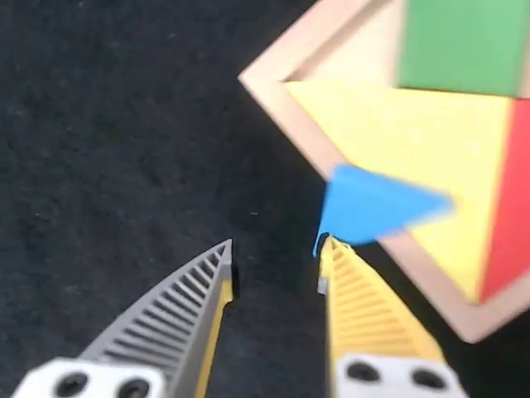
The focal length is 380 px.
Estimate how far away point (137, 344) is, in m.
0.083
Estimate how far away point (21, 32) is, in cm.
12.7
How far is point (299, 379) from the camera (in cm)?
14.6
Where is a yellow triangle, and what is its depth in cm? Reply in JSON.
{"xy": [389, 132], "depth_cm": 12.4}
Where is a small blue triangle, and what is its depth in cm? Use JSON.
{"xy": [378, 207], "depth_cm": 12.7}
